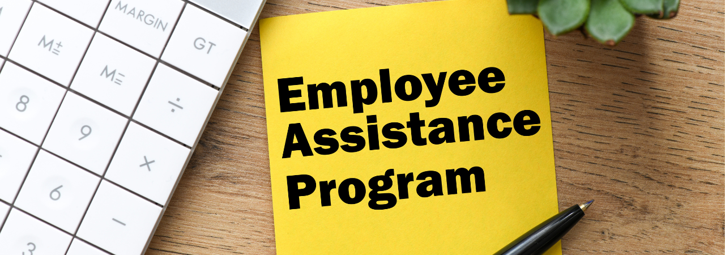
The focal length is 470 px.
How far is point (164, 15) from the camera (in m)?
0.127
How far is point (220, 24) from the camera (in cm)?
12.7
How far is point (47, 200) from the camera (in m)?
0.127
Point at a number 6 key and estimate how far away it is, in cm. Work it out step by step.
Position in the image: (57, 191)
Opposite edges: (26, 179), (88, 205)
Apparent span = √((88 − 26)² + (205 − 179)²) = 67 px
True span ≈ 1.8 cm
Depth = focal length × true span / apparent span = 470 × 1.8 / 67 = 12.6 cm
